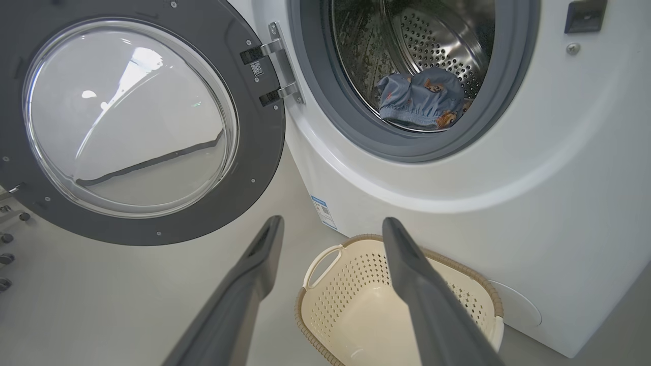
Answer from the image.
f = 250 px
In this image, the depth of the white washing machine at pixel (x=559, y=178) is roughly 0.210m.
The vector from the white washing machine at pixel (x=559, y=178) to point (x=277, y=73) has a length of 0.397m.
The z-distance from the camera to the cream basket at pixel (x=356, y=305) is 0.496m.
